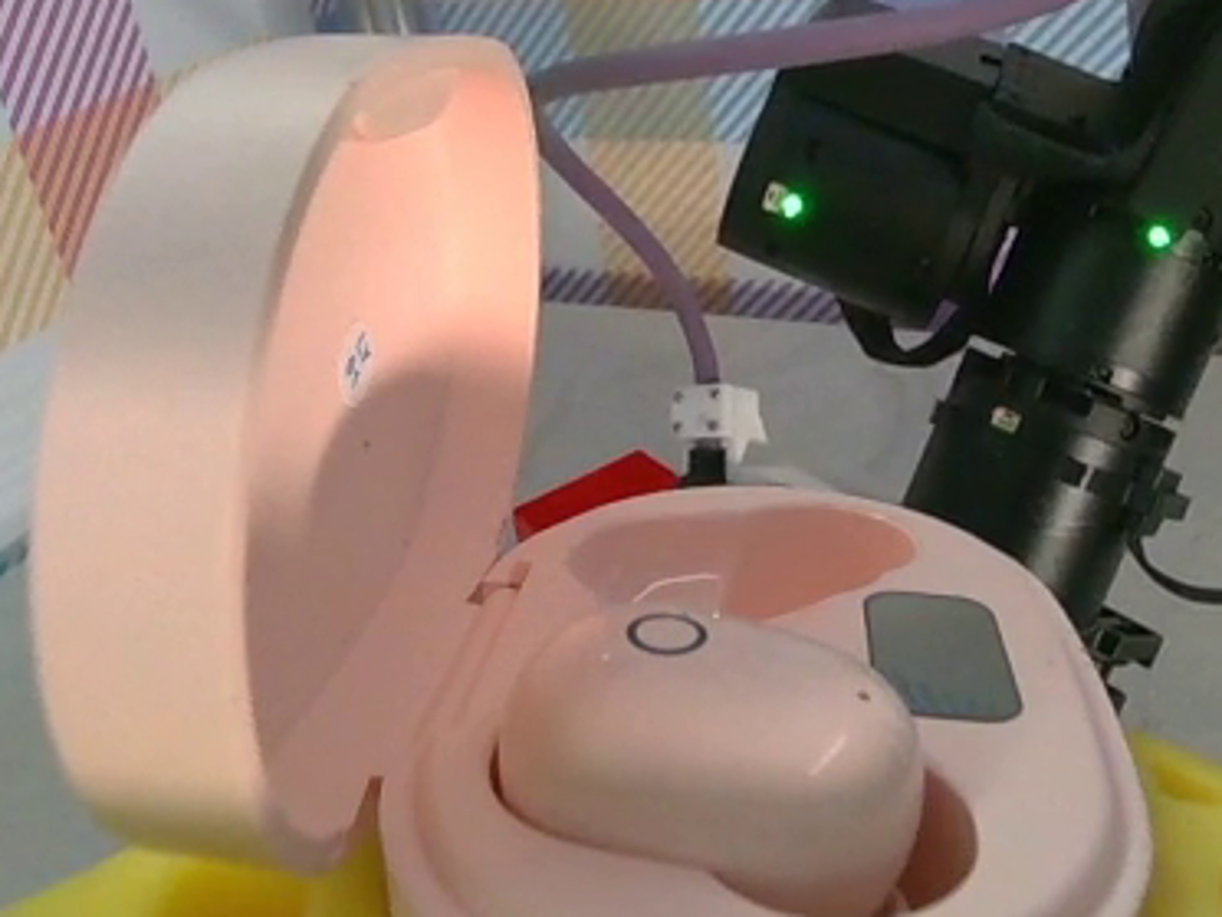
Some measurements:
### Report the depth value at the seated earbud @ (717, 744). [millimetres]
Roughly 60 mm.

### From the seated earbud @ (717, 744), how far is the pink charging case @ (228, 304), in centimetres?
Roughly 2.9 cm.

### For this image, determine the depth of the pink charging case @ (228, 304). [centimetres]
Roughly 4.7 cm.

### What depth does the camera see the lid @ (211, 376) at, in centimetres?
Roughly 4.7 cm.

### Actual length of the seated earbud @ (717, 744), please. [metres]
Roughly 0.021 m.

